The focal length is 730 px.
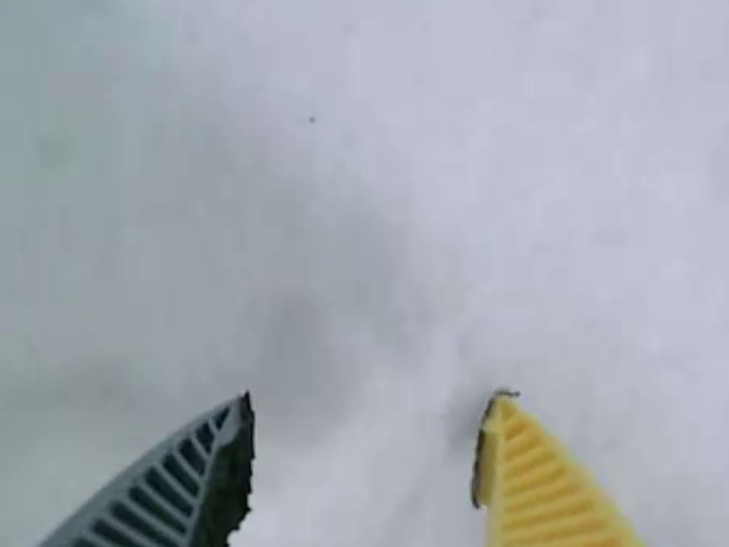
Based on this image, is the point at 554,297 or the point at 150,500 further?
the point at 554,297

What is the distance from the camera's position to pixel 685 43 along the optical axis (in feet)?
0.660

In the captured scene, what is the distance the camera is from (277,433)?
0.573ft

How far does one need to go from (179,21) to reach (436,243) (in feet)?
0.276

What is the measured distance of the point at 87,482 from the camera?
16.9cm

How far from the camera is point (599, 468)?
7.22 inches

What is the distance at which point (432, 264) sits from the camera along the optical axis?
7.26 inches

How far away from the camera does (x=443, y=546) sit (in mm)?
177

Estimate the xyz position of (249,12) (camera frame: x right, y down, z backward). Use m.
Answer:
(-0.029, -0.065, -0.185)

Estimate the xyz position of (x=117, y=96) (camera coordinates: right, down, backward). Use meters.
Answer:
(-0.060, -0.043, -0.179)

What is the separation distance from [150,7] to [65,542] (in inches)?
5.41

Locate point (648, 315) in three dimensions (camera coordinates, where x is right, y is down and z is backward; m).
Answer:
(0.071, 0.011, -0.190)

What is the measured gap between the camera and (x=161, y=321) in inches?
6.87

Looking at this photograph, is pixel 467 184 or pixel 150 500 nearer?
pixel 150 500

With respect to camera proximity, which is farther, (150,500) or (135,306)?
(135,306)

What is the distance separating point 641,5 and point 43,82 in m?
0.153

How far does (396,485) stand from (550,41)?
119 millimetres

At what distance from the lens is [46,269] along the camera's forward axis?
172 mm

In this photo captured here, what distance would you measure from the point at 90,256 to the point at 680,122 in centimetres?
15.3

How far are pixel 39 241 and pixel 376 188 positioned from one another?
0.083 metres

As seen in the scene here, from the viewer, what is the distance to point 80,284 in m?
0.173
